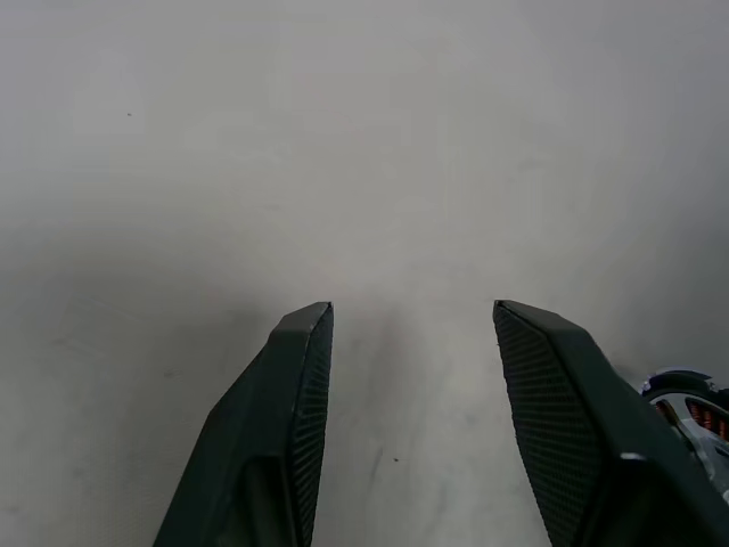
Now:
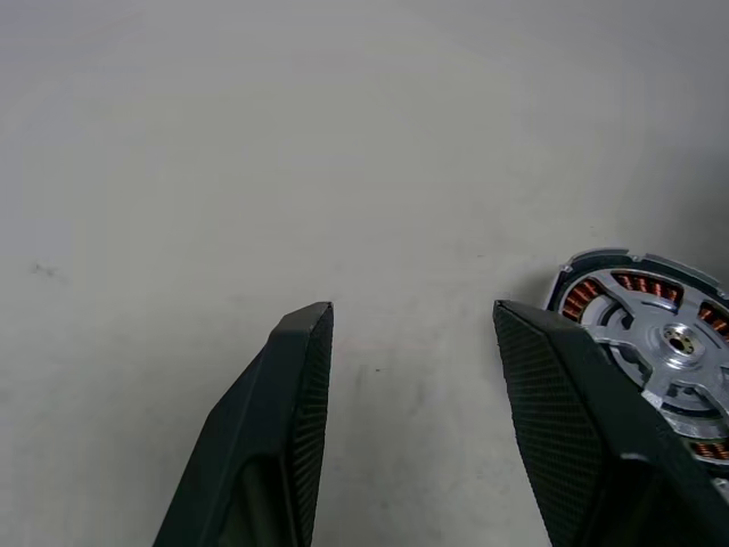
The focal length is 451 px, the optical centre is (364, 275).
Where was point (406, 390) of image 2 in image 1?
[412, 473]
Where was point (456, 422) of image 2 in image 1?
[462, 527]
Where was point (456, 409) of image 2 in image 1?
[464, 510]
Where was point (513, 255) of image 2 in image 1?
hidden
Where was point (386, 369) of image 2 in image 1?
[393, 439]
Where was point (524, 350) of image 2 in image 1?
on the gripper
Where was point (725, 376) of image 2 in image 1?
out of view
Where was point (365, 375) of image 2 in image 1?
[368, 443]
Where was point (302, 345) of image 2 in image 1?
on the gripper
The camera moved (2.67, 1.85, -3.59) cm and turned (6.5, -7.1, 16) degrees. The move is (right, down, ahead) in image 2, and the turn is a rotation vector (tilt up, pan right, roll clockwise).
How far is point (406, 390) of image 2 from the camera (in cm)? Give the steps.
Same point in image 1: (412, 473)
Lens distortion: small
With the camera's turn undone = (412, 473) rotated by (-6.5, 7.1, -16) degrees = (539, 513)
Shift in x = 539 − 406 = 133 px
Pixels from centre = 539 − 364 = 175 px
Depth = (focal length × move right − pixels from centre × move ahead) ÷ shift = (451 × 2.67 − 175 × (-3.59)) ÷ 133 = (1204.17 − (-628.25)) ÷ 133 = 1832.42 ÷ 133 = 13.8 cm
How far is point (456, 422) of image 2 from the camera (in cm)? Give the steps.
Same point in image 1: (462, 527)
Lens distortion: small
With the camera's turn undone = (462, 527) rotated by (-6.5, 7.1, -16) degrees = (614, 562)
Shift in x = 614 − 456 = 158 px
Pixels from centre = 614 − 364 = 250 px
Depth = (focal length × move right − pixels from centre × move ahead) ÷ shift = (451 × 2.67 − 250 × (-3.59)) ÷ 158 = (1204.17 − (-897.5)) ÷ 158 = 2101.67 ÷ 158 = 13.3 cm
